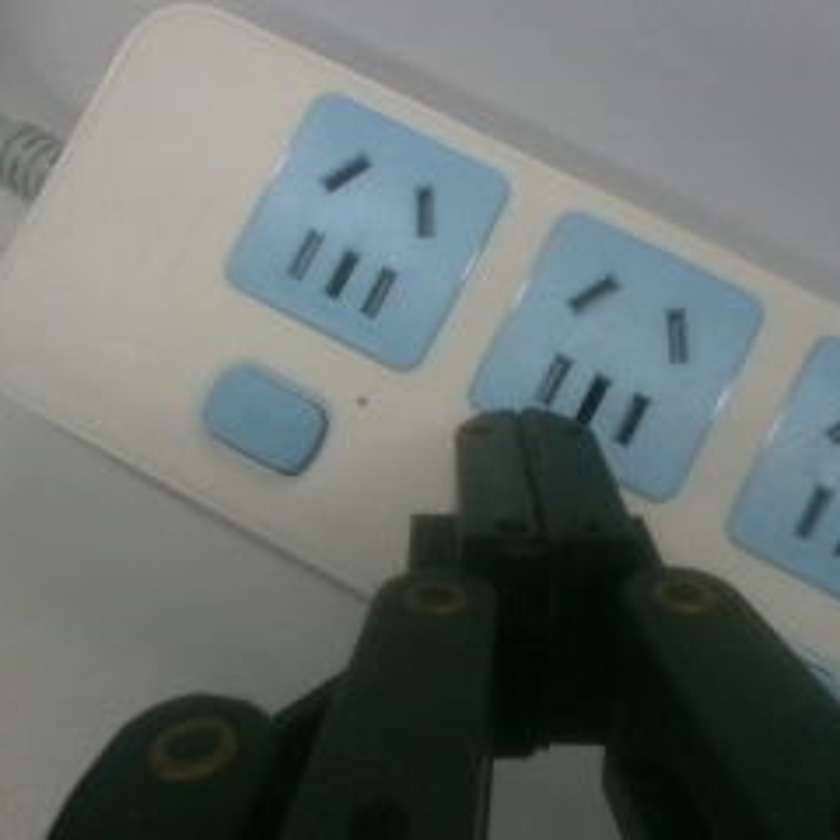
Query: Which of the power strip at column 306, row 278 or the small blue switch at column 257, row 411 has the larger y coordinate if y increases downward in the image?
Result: the small blue switch
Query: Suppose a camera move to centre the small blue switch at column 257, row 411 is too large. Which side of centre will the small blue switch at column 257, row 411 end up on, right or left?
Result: right
